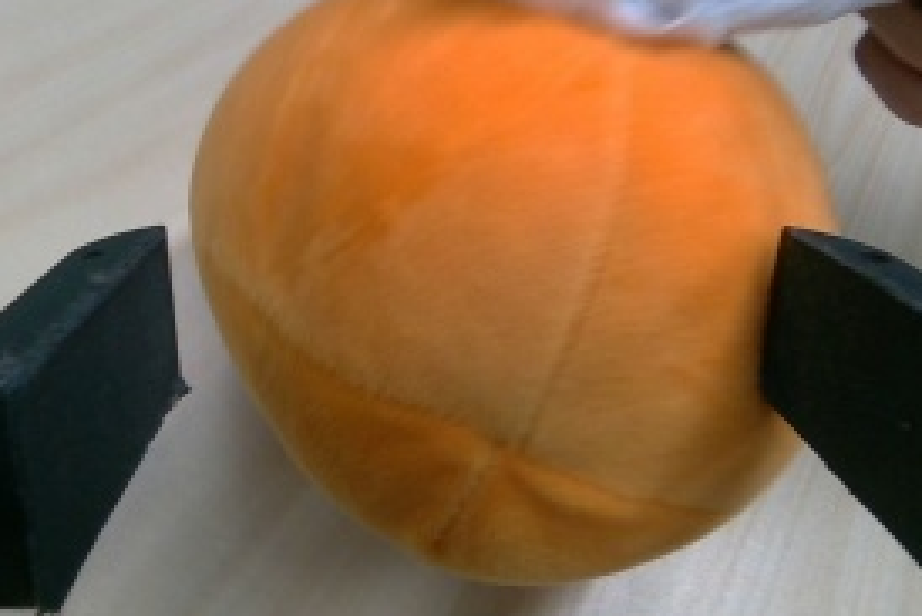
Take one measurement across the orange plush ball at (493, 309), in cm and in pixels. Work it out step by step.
Real span: about 8.3 cm
Edges: (423, 552), (578, 22)
Span in the image = sqrt((578 - 423)^2 + (552 - 22)^2) = 552 px
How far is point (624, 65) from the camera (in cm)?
10.7
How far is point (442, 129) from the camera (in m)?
0.101
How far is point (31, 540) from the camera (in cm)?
6.4
